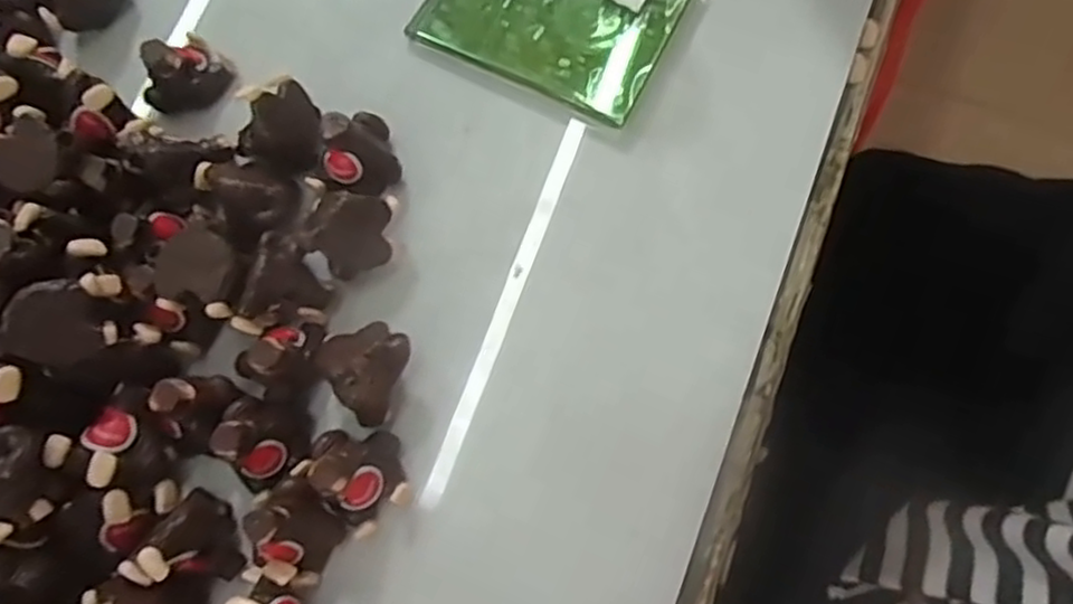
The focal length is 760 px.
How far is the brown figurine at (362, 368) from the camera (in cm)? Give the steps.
Edge pixels: (372, 322), (372, 428)
Actual size ≈ 2.6 cm
Apparent size = 428 - 322 = 106 px
Distance = focal length * actual size / apparent size = 760 * 2.6 / 106 = 18.6 cm
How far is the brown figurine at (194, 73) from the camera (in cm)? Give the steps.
Edge pixels: (147, 73), (237, 74)
Actual size ≈ 2.5 cm
Apparent size = sqrt((237 - 147)^2 + (74 - 73)^2) = 90 px
Distance = focal length * actual size / apparent size = 760 * 2.5 / 90 = 21.1 cm
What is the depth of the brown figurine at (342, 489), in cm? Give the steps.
Edge pixels: (327, 431), (401, 504)
Actual size ≈ 2.4 cm
Apparent size = sqrt((401 - 327)^2 + (504 - 431)^2) = 104 px
Distance = focal length * actual size / apparent size = 760 * 2.4 / 104 = 17.5 cm
